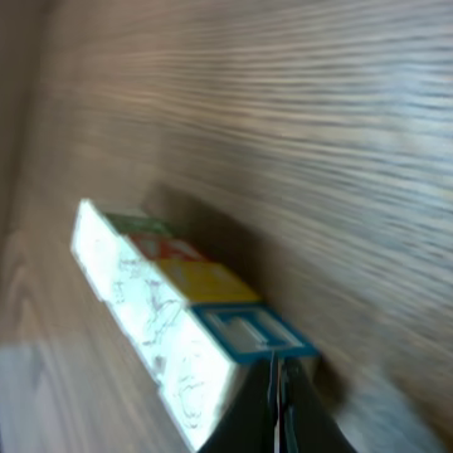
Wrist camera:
> How far away does the animal-marked cube near [227, 335] sit from the point where this was shot?
4.4 inches
> Which way is the animal-marked cube near [227, 335], left or right of the gripper jaws?
left
